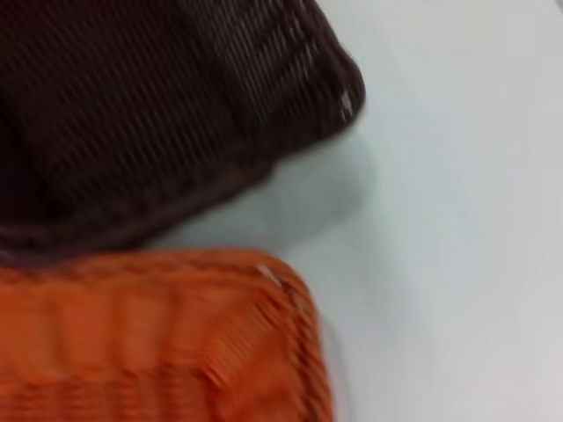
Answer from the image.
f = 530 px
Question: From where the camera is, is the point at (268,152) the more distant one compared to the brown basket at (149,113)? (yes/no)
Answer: No.

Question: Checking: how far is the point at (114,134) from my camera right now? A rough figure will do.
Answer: 14 inches.

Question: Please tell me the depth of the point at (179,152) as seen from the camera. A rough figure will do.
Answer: 14 inches.

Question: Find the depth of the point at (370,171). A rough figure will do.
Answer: 14 inches.

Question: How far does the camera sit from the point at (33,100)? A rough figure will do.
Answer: 14 inches.

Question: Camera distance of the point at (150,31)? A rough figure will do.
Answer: 15 inches.

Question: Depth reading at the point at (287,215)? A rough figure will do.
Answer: 14 inches.

